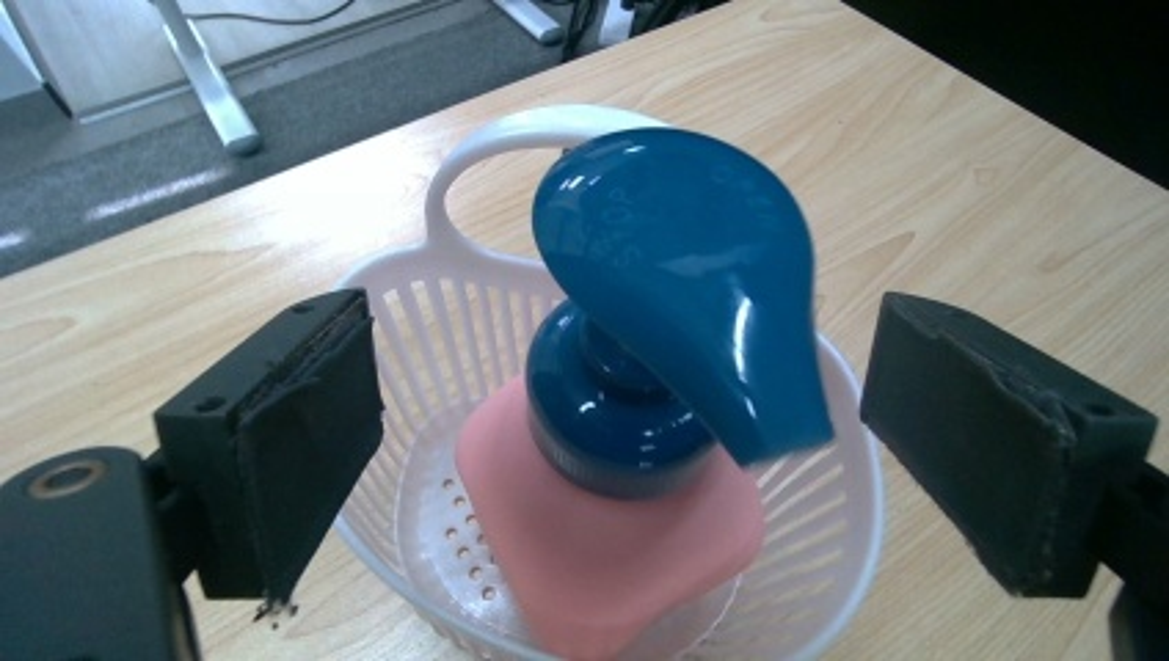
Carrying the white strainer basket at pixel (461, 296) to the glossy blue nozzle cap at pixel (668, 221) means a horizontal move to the right in the frame.
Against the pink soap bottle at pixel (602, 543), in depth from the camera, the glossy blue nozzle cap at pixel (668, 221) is closer.
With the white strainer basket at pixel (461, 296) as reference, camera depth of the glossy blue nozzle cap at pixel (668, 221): closer.
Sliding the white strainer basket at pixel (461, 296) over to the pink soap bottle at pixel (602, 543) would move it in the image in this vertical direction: down.
